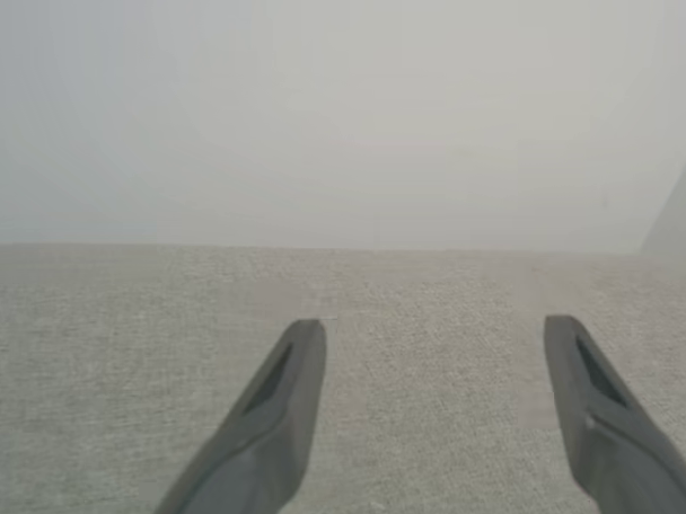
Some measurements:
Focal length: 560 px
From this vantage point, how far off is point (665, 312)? Roughly 11.3 inches.
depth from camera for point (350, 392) Roughly 8.6 inches.
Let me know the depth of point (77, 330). Roughly 9.3 inches.
